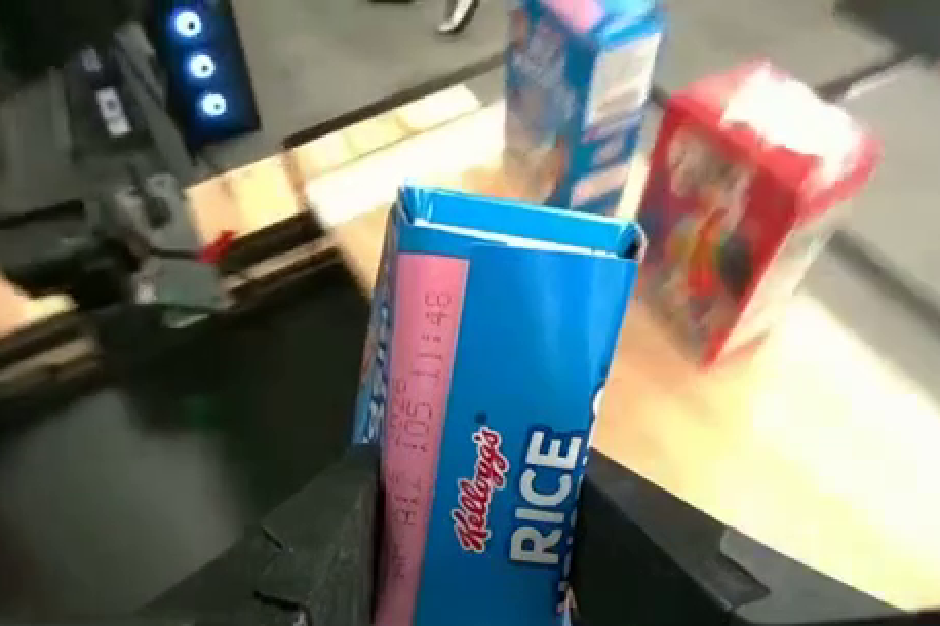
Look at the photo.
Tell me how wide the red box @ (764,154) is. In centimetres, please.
7.9 centimetres

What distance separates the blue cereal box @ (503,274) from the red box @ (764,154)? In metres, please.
0.210 metres

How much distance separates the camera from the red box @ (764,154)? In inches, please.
9.7 inches

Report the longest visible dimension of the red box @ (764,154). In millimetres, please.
120 millimetres

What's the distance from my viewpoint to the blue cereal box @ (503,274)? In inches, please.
3.4 inches

